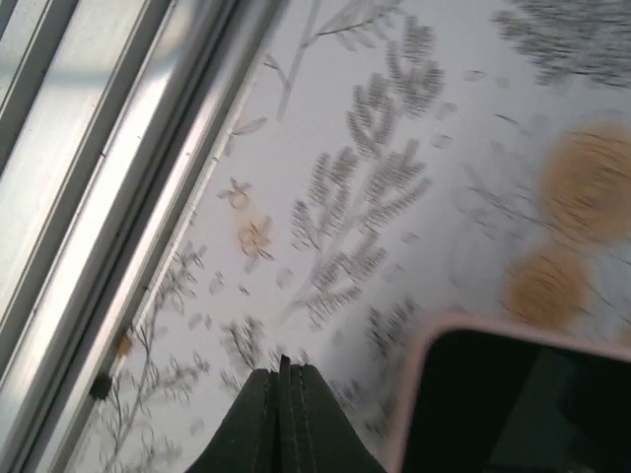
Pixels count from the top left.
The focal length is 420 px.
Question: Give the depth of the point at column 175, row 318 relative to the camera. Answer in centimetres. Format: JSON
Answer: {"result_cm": 14.3}

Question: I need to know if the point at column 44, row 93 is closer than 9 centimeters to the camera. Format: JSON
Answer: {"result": false}

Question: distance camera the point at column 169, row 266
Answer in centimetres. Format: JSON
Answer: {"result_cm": 14.3}

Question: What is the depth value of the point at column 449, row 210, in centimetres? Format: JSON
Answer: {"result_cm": 14.8}

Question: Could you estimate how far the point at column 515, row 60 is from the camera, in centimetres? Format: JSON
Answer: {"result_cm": 14.8}

